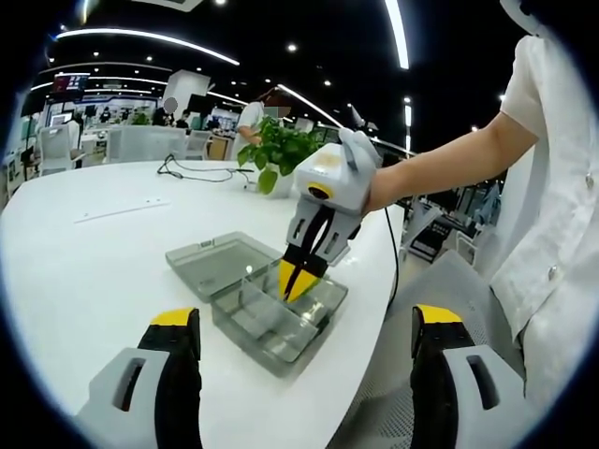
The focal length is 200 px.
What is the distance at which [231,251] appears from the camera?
32.0cm

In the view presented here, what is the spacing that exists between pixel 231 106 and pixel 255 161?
17.802 ft

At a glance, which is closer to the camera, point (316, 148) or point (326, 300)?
point (326, 300)

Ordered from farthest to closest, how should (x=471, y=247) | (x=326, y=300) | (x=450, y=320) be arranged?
(x=471, y=247)
(x=326, y=300)
(x=450, y=320)

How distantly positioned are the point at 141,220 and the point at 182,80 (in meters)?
5.62

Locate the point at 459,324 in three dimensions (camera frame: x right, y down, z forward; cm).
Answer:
(7.9, 5.1, 6.7)

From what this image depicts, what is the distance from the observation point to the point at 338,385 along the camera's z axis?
0.547 ft

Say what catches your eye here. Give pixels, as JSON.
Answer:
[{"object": "box", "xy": [245, 324]}]

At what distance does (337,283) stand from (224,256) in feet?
0.60

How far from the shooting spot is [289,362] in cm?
14.7

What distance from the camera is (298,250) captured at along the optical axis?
0.756 feet

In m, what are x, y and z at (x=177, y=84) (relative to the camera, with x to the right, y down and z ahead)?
(-3.297, -3.613, 3.366)

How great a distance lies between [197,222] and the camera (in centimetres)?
41.3

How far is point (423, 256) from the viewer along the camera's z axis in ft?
8.78

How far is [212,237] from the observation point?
0.38 m

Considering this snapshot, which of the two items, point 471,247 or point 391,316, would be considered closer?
point 391,316

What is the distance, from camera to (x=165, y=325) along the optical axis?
2.82 inches

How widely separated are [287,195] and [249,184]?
179mm
